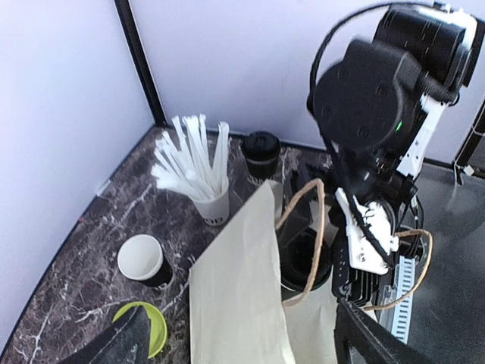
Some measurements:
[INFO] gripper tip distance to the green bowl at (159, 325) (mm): 427
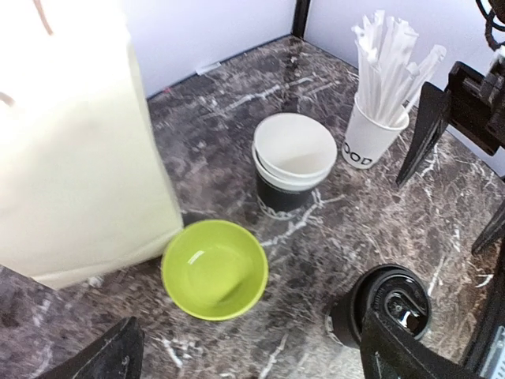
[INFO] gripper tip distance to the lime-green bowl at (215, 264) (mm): 235
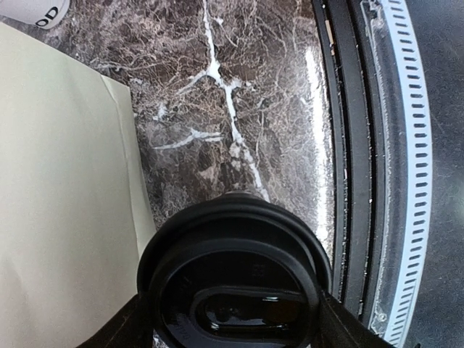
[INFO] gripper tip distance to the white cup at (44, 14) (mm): 372
